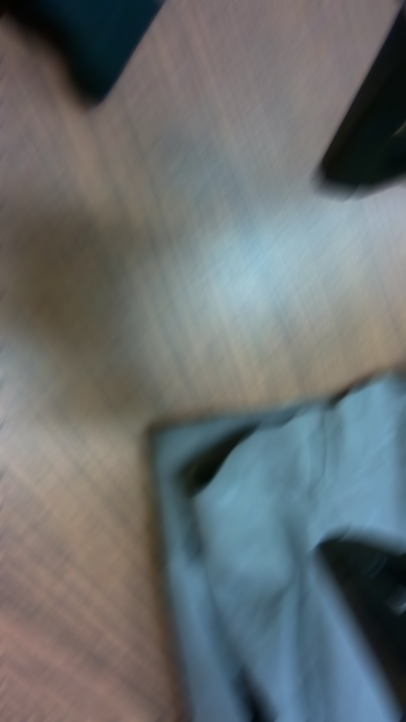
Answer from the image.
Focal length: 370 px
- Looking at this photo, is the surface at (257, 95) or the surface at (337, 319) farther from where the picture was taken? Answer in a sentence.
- For the surface at (257, 95) versus the surface at (337, 319), the deeper object is the surface at (337, 319).
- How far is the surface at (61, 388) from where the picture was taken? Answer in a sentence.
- By my estimate, the surface at (61, 388) is 15.7 centimeters from the camera.
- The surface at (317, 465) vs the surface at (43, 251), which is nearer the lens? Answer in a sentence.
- In the comparison between the surface at (317, 465) and the surface at (43, 251), the closer to the camera is the surface at (43, 251).
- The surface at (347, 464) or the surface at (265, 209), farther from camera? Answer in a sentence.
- From the camera's viewpoint, the farther of the surface at (347, 464) and the surface at (265, 209) is the surface at (347, 464).
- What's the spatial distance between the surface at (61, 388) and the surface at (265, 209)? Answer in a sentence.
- The direct distance between the surface at (61, 388) and the surface at (265, 209) works out to 14.0 centimeters.
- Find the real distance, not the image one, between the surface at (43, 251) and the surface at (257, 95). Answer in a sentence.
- The surface at (257, 95) lies at a distance from the surface at (43, 251) of about 13.7 centimeters.
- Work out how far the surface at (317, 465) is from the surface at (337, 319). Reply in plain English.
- Straight-line distance, the surface at (317, 465) to the surface at (337, 319): 9.6 centimeters.
